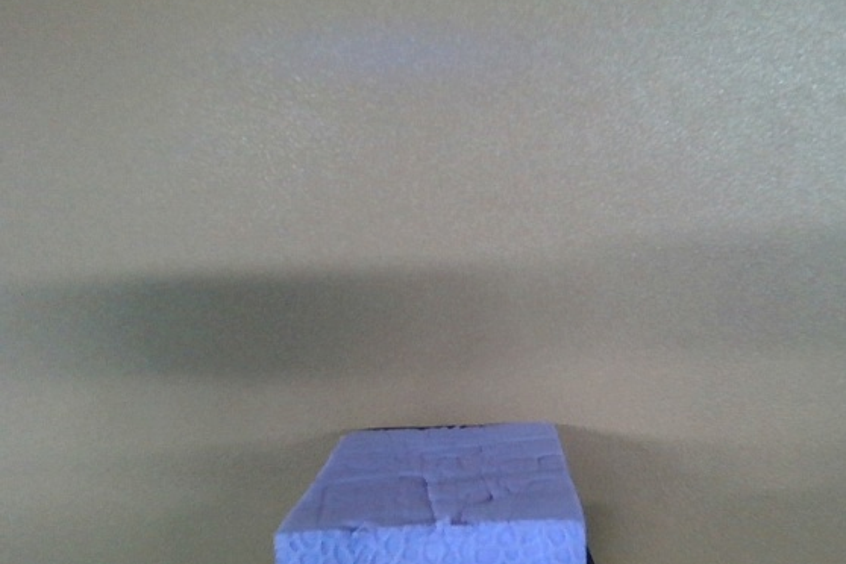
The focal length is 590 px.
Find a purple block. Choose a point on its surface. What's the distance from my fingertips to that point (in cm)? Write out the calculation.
Where the fingertips would meet: at (450, 535), depth ≈ 16.4 cm
Purple block: at (470, 510), depth ≈ 11.6 cm
Forward = object depth - fingertip depth = 11.6 - 16.4 = -4.8 cm
Right of the fingertips ≈ 0.7 cm
Down from the fingertips ≈ -2.3 cm
Straight-line distance = √(forward² + right² + down²) = √((-4.8)² + 0.7² + (-2.3)²) = 5.4 cm
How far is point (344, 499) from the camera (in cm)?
12.2
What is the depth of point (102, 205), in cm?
16.4
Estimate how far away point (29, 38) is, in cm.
15.7
